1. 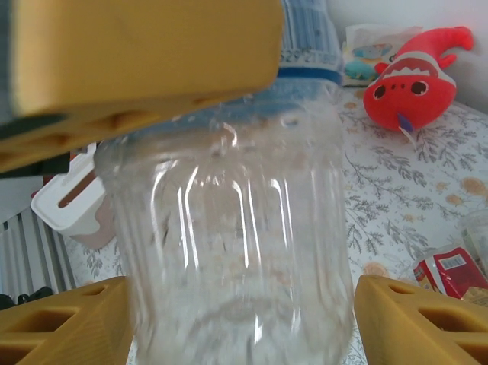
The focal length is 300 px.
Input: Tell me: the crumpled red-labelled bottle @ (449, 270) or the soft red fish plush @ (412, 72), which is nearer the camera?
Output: The crumpled red-labelled bottle
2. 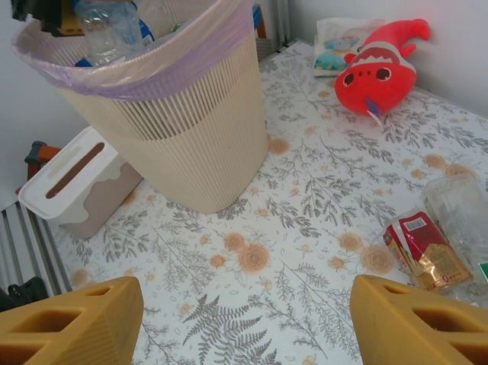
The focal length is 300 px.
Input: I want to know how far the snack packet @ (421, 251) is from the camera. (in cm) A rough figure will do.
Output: 35 centimetres
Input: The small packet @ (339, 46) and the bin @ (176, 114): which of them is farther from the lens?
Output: The small packet
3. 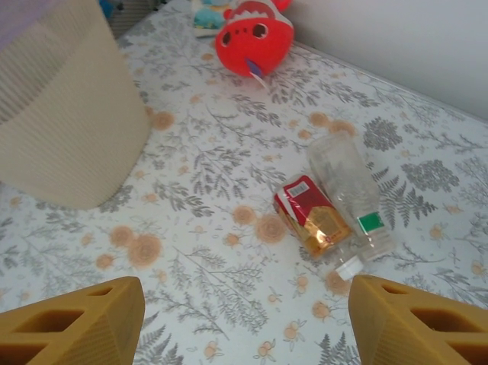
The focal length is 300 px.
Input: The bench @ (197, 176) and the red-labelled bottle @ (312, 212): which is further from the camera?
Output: The bench
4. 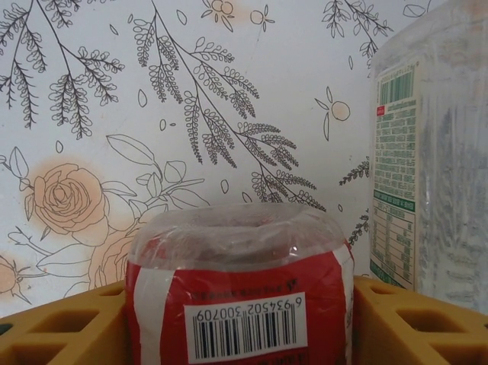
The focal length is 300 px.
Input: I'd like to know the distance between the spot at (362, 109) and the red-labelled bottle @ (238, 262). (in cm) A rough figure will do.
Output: 9 centimetres
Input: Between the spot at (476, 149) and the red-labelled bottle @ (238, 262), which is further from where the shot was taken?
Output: The spot at (476, 149)
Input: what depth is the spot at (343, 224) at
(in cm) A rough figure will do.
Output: 13 centimetres
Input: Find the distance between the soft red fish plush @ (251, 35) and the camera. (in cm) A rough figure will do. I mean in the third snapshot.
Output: 46 centimetres
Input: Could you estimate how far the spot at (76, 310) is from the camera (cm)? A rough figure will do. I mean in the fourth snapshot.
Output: 7 centimetres
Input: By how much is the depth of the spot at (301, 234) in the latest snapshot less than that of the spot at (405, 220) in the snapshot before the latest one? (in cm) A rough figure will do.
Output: 33 centimetres
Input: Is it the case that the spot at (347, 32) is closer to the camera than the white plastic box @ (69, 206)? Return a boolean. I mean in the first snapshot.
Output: False
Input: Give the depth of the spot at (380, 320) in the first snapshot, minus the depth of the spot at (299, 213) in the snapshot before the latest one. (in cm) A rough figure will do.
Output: -27 centimetres
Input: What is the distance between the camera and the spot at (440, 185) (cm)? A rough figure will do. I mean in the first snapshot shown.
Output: 45 centimetres
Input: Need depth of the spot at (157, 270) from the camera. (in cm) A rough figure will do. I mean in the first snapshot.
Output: 7 centimetres
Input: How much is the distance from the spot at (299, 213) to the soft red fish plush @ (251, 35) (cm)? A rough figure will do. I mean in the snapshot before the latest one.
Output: 29 centimetres
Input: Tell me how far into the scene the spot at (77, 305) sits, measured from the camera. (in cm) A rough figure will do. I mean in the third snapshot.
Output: 7 centimetres
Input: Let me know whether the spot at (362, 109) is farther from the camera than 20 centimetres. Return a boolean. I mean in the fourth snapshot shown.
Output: False
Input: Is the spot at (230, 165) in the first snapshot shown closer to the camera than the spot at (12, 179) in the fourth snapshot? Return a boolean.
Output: True
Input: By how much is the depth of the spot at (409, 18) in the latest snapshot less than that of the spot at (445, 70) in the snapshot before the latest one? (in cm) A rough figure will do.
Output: 35 centimetres
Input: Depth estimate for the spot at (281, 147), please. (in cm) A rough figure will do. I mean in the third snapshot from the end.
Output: 57 centimetres
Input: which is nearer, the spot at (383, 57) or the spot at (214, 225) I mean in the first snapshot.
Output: The spot at (214, 225)
